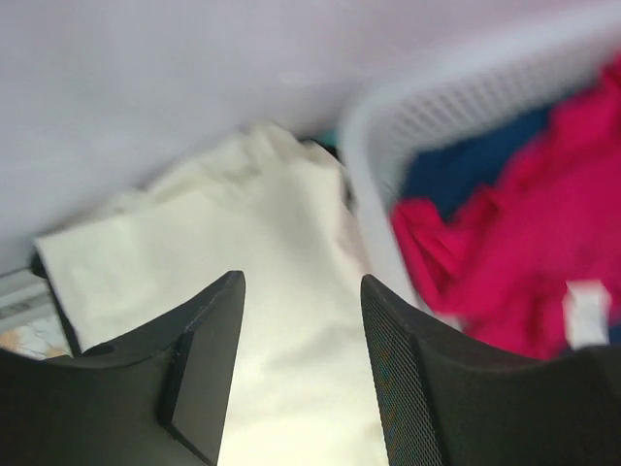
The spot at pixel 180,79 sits 17 centimetres from the camera.
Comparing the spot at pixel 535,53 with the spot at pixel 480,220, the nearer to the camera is the spot at pixel 535,53.
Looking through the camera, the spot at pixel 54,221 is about 26 centimetres away.
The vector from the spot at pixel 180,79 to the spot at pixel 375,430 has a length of 27 centimetres.
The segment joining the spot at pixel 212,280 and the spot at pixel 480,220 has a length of 20 centimetres.
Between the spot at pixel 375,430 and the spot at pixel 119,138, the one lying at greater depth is the spot at pixel 375,430.
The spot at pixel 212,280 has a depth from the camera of 26 centimetres.
